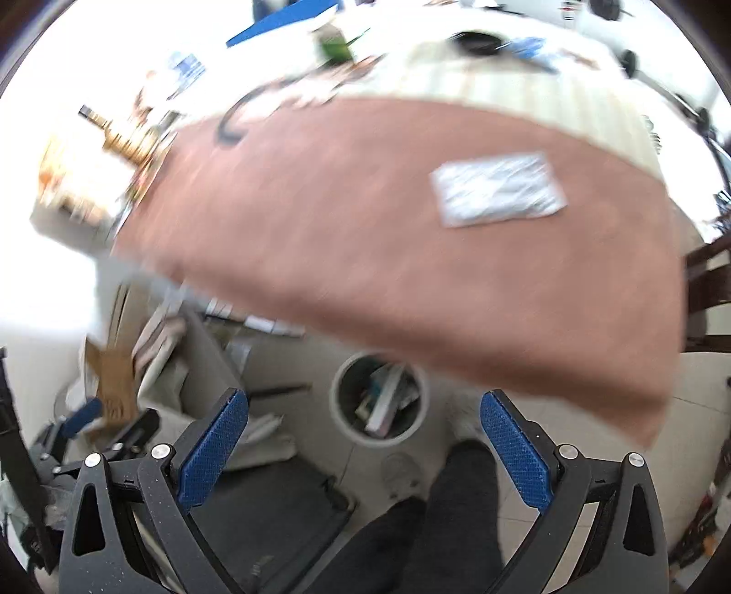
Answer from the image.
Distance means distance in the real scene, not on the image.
the spot at column 562, row 272–the spot at column 291, row 73 distance ... 21.4 in
estimated depth of the flat silvery packet ... 9.5 in
can see the round white waste bin ... yes
